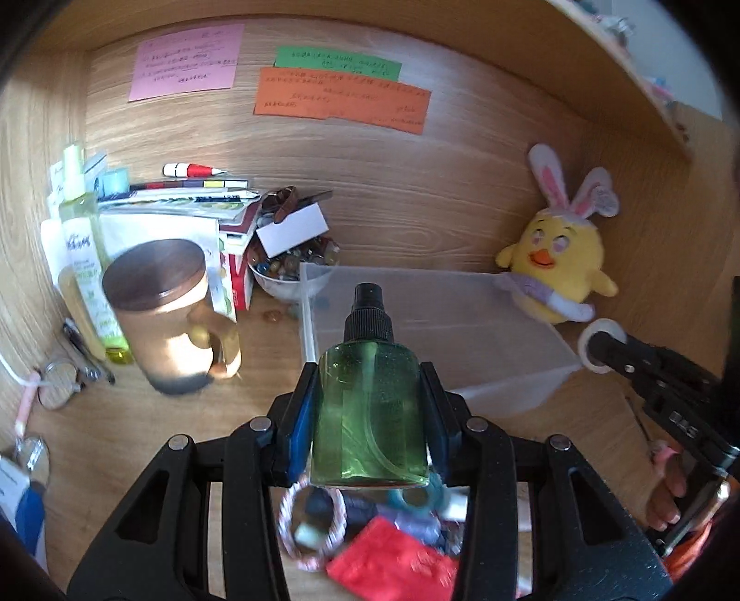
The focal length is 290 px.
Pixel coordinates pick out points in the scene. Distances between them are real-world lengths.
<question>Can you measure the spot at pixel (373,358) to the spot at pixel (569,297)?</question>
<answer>36.0 cm</answer>
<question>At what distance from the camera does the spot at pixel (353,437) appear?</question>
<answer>8.0 cm</answer>
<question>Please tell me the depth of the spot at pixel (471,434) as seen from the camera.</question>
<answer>7.0 cm</answer>
